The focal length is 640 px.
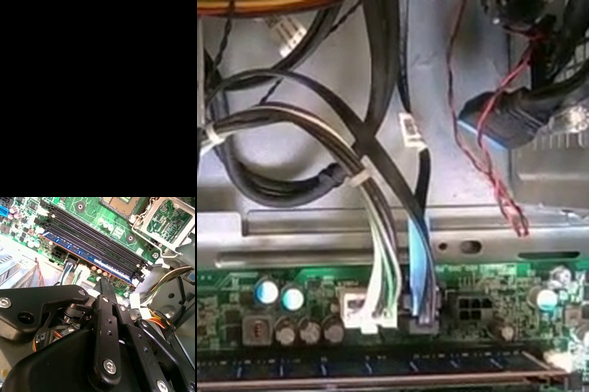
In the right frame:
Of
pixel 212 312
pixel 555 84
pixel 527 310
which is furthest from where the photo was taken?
pixel 527 310

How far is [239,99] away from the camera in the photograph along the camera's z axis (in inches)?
9.72

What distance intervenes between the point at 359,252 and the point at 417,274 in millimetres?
32

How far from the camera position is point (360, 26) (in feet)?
0.84

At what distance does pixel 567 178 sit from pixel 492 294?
0.06 m

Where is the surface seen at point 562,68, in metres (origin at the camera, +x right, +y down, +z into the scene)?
(0.052, -0.040, 0.212)

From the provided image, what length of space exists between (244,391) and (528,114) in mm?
135

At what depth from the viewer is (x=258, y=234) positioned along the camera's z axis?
249 millimetres

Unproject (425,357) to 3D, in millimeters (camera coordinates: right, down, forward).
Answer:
(12, 61, 243)

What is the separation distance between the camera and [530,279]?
26.1cm

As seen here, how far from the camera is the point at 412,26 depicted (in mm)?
263

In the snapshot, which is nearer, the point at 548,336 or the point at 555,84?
the point at 555,84

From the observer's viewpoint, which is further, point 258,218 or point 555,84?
point 258,218

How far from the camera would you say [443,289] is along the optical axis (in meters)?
0.25

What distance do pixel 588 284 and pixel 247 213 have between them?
0.452 feet

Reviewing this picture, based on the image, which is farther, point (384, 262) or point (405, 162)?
point (405, 162)

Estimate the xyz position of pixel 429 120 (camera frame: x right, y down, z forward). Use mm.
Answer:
(14, -30, 265)

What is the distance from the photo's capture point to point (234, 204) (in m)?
0.25

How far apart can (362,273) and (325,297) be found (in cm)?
1.8

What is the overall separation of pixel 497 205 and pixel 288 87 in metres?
0.10

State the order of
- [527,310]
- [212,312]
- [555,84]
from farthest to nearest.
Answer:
[527,310] > [212,312] > [555,84]

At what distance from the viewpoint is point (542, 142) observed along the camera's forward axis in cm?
23.7

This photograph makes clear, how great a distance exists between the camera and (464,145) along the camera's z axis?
265mm
